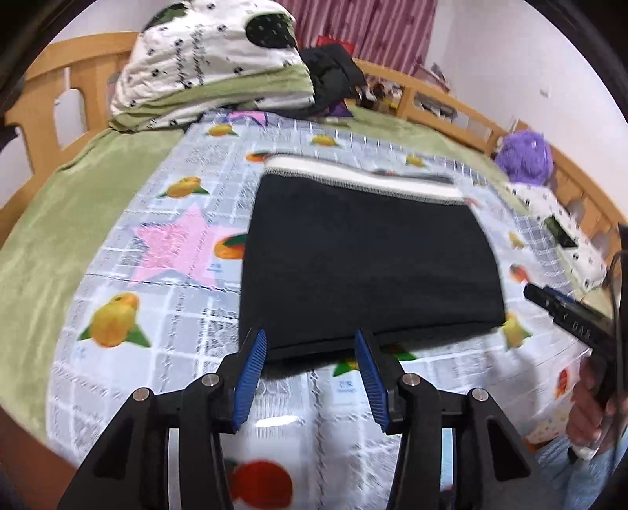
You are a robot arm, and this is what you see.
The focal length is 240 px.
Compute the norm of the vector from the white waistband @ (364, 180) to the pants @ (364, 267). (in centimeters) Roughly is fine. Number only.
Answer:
16
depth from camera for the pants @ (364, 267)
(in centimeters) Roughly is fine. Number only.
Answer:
23
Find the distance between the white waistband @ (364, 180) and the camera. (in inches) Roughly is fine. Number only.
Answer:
12
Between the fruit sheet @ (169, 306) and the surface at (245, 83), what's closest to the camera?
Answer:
fruit sheet @ (169, 306)
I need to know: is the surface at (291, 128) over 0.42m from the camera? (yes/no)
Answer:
Yes
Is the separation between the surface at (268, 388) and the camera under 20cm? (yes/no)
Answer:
Yes
